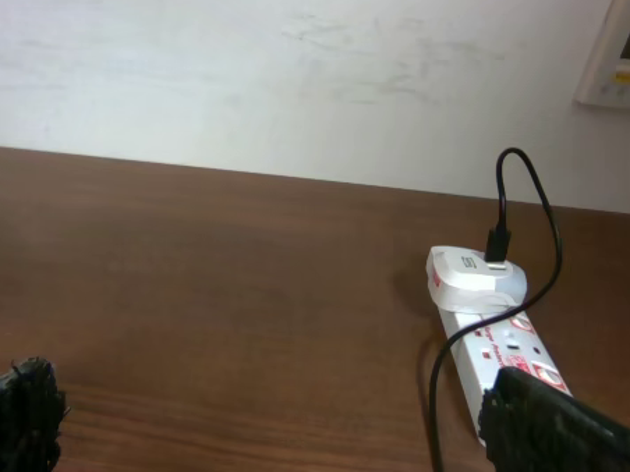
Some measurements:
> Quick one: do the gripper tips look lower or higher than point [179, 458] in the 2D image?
higher
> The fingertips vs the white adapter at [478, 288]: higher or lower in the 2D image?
lower
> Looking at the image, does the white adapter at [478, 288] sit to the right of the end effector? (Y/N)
Y
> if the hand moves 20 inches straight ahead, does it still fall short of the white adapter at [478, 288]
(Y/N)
N
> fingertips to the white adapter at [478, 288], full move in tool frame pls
6.0 inches right, then 4.7 inches down, then 8.7 inches forward
